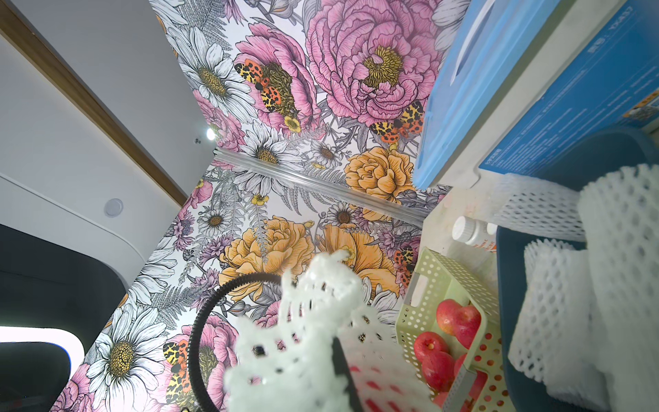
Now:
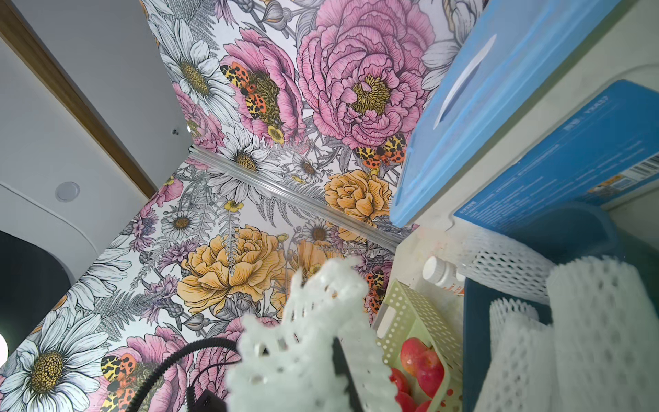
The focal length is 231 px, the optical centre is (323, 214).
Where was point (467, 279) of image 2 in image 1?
[498, 227]
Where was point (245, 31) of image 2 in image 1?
[254, 26]
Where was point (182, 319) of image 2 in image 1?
[226, 307]
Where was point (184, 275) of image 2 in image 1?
[223, 267]
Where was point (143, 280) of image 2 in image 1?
[188, 275]
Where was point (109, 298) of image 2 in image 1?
[162, 293]
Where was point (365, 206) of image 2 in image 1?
[387, 184]
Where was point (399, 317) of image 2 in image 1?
[431, 285]
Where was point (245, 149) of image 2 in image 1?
[265, 144]
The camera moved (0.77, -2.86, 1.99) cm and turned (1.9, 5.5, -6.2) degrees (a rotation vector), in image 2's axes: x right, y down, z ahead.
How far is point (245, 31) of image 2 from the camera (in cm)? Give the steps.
Same point in image 1: (254, 26)
Lens distortion: small, but non-square pixels can throw off triangulation
Depth ≈ 54.8 cm
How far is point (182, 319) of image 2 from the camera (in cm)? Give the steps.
Same point in image 1: (226, 307)
Lens distortion: small, but non-square pixels can throw off triangulation
Depth ≈ 72.1 cm
